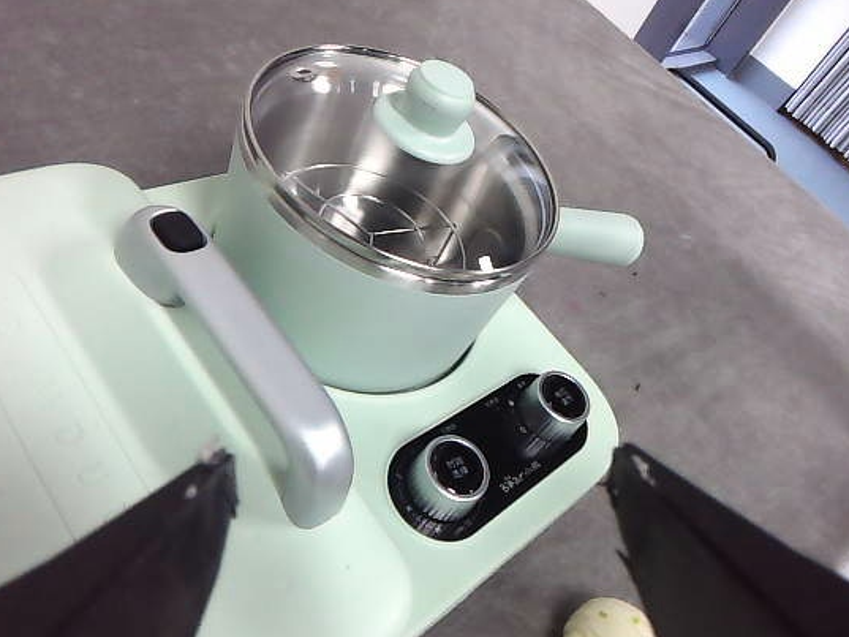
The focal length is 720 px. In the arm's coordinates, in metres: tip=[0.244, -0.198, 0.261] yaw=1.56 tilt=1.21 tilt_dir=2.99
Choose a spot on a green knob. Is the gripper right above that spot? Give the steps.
Green knob: at (421, 116)
Going straight down, the gripper lands: below the image
Error right in the image ≈ 0.015 m
Error up in the image ≈ 0.211 m
Image right, in the arm's axes = (cos(yaw), sin(yaw)) = (cos(1.56), sin(1.56)) = (0.011, 1.000)
Image up, in the arm's axes = (-sin(yaw), cos(yaw)) = (-1.000, 0.011)
Move = error right × image right + error up × image up = 0.015 × (0.011, 1.000) + 0.211 × (-1.000, 0.011) = (-0.211, 0.017) m
New position = tip + move = (0.244, -0.198) + (-0.211, 0.017) = (0.033, -0.181) m
Length of the move = √((-0.211)² + 0.017²) = 0.212 m
Lined up (within 0.02 m)? 0.212 ≥ 0.02, so no
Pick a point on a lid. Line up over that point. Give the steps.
Lid: at (383, 155)
Going straight down, the gripper lands: below the image
Error right in the image ≈ 0.006 m
Error up in the image ≈ 0.219 m
Image right, in the arm's axes = (cos(yaw), sin(yaw)) = (cos(1.56), sin(1.56)) = (0.011, 1.000)
Image up, in the arm's axes = (-sin(yaw), cos(yaw)) = (-1.000, 0.011)
Move = error right × image right + error up × image up = 0.006 × (0.011, 1.000) + 0.219 × (-1.000, 0.011) = (-0.219, 0.008) m
New position = tip + move = (0.244, -0.198) + (-0.219, 0.008) = (0.025, -0.190) m
Length of the move = √((-0.219)² + 0.008²) = 0.219 m
Lined up already (within 0.02 m)? 0.219 ≥ 0.02, so no
